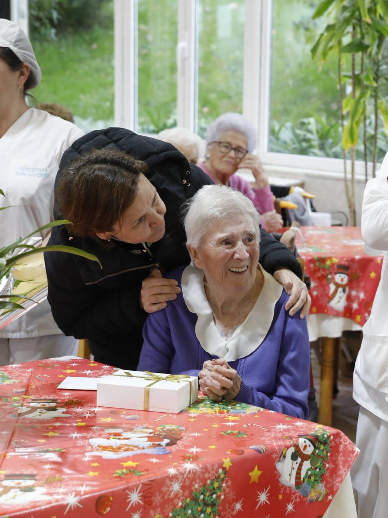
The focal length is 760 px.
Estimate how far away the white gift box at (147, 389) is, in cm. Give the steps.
Edge pixels: (96, 387), (197, 395)
True span ~ 21.1 cm
Span in the image = sqrt((197 - 96)**2 + (395 - 387)**2) = 101 px
Depth = focal length * true span / span in the image = 760 * 21.1 / 101 = 158.8 cm
